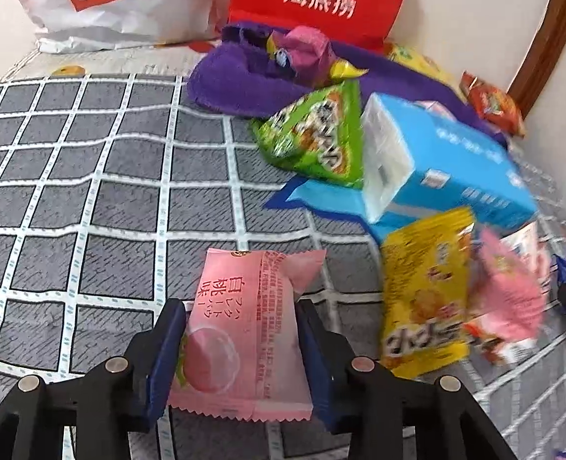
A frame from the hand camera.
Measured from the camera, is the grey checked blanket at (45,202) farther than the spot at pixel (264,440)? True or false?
true
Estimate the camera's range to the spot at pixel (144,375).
66 millimeters
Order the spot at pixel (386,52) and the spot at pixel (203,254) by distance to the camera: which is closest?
the spot at pixel (203,254)
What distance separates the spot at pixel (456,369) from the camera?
139 millimeters
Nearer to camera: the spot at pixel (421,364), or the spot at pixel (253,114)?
the spot at pixel (421,364)
